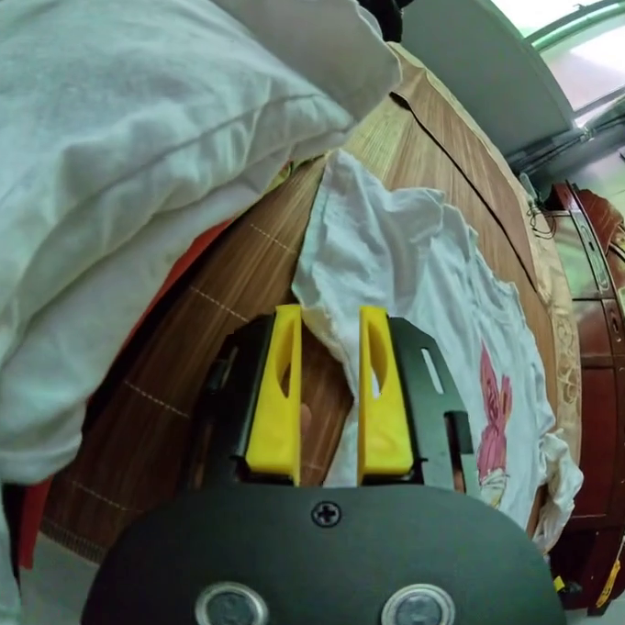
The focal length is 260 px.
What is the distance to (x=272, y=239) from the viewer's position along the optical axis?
0.16 m

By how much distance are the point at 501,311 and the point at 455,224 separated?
0.16 m

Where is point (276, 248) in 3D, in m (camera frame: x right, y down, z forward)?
(-0.023, -0.040, 0.159)

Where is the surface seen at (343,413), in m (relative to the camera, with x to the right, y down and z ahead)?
(0.019, 0.063, 0.153)

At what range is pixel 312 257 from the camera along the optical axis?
6.41 inches

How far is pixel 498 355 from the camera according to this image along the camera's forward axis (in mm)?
277

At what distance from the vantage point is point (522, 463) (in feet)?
0.85

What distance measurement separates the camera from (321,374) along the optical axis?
5.98 inches

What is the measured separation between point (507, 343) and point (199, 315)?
14.86 inches

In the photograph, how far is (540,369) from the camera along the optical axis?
35.4 centimetres

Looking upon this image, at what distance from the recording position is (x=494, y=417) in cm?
24.0

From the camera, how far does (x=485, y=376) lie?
245 millimetres

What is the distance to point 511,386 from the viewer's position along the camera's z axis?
0.28 metres

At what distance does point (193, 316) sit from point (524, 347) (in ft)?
1.51

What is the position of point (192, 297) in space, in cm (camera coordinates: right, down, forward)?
(-6.4, -0.8, 12.9)
